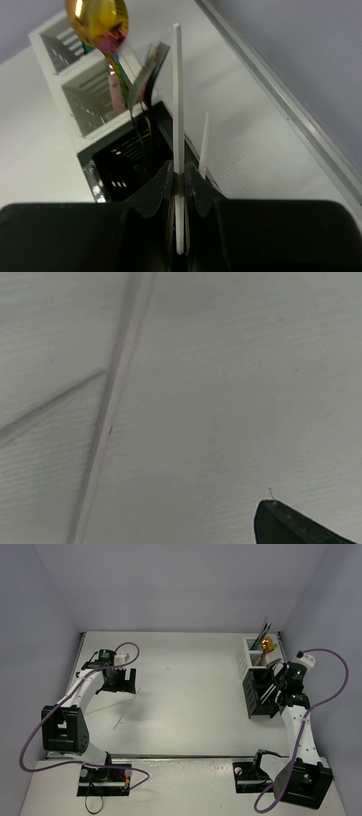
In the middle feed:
(1) What's the distance from my viewpoint to the long pale stick at (109, 394)? A rough figure will do. Don't use digits.
Solution: Two hundred twenty-two millimetres
(2) For the log: distance between the long pale stick at (109, 394) and the spot at pixel (60, 361)? A rough figure will do. Don't use digits.
Solution: Twenty-seven millimetres
(3) In this picture, how far from the camera is the spot at pixel (125, 515)? A rough figure will do. Don't use digits.
Solution: Two hundred forty-seven millimetres
(4) From the camera, how far is the spot at pixel (155, 419)? A rough figure will do. Don't use digits.
Solution: Two hundred thirty-two millimetres
(5) does the spot at pixel (60, 361) sit closer to the lens than the spot at pixel (203, 486) does
Solution: Yep
